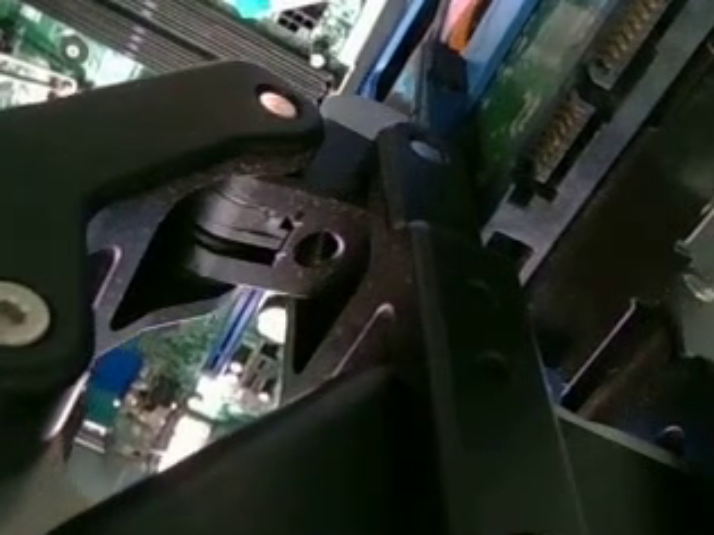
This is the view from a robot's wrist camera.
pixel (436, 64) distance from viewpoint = 0.152 m
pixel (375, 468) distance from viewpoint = 0.078 m
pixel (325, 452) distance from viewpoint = 0.077 m
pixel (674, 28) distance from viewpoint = 0.103 m
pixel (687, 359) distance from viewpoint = 0.107 m
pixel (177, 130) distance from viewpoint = 0.098 m
